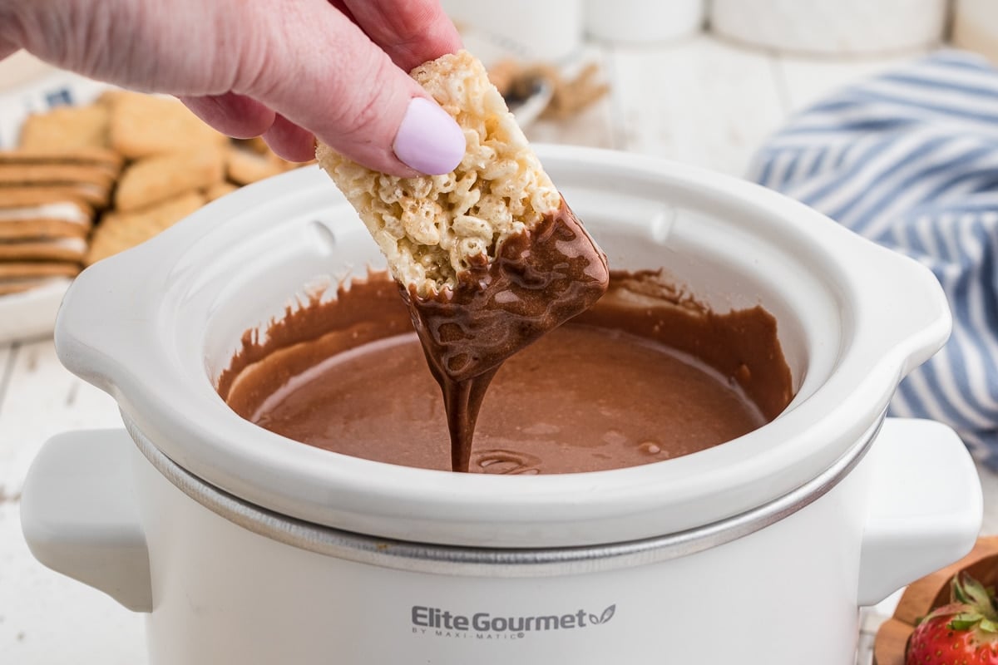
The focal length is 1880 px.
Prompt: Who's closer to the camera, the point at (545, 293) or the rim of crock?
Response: the rim of crock

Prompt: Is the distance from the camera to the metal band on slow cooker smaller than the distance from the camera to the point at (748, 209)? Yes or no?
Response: yes

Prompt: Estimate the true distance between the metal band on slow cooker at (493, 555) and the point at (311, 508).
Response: 41 mm

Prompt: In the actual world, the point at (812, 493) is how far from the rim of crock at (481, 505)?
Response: 81 mm

